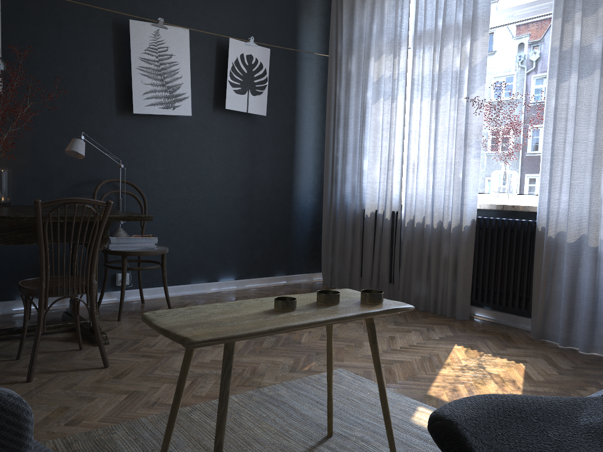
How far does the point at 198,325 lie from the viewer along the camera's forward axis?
127 cm

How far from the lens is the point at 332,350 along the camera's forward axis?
69.8 inches

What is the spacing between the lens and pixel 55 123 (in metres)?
3.57

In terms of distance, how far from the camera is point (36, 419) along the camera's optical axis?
1936 millimetres

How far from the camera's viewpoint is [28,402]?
2.09 m

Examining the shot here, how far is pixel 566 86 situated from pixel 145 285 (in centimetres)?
322

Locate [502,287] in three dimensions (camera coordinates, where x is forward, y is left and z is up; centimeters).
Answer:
(356, -137, -36)

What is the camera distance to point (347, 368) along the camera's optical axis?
263 cm

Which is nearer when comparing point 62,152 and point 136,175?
point 62,152

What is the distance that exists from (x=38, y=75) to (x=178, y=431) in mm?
2723

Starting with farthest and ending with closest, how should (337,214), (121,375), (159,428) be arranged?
(337,214) > (121,375) > (159,428)

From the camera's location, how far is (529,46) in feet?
12.1

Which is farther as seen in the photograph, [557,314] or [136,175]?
[136,175]

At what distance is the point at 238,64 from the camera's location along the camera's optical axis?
4.29 m

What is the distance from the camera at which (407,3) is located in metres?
4.10

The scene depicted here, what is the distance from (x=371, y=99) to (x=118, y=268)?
2.47 metres

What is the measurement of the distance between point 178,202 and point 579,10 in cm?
304

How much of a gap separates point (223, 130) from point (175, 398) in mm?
3240

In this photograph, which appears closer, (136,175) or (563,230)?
(563,230)

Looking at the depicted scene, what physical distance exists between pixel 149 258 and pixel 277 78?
195 centimetres

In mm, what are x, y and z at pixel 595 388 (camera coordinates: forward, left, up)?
(2466, -1387, -730)

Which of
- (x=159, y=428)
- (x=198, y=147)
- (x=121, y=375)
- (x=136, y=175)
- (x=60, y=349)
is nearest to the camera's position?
(x=159, y=428)

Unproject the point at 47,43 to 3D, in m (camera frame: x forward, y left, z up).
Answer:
(3.50, 1.70, 1.28)
